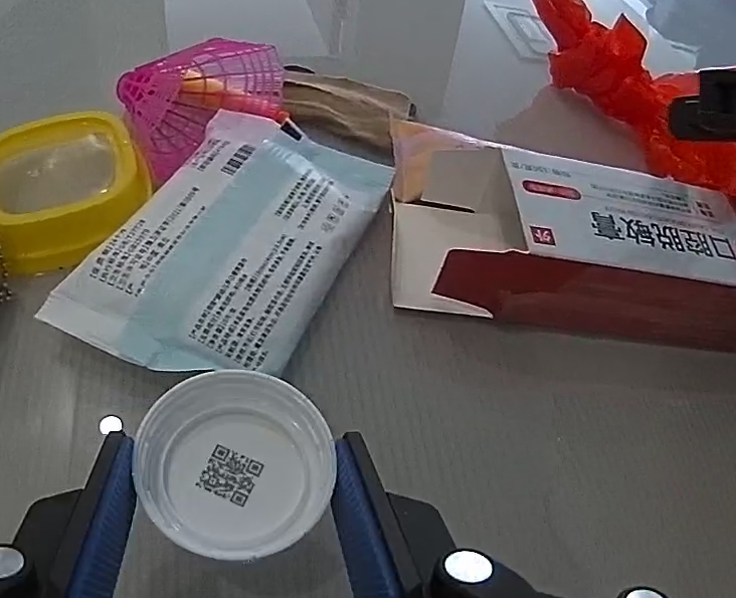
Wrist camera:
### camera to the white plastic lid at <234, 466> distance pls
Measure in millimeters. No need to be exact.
120mm

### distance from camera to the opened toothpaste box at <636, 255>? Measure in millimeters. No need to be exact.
188mm

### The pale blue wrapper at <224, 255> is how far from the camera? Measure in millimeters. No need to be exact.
184mm

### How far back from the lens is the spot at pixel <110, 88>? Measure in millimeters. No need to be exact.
264mm

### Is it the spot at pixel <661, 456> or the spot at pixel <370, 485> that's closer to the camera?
The spot at pixel <370, 485>

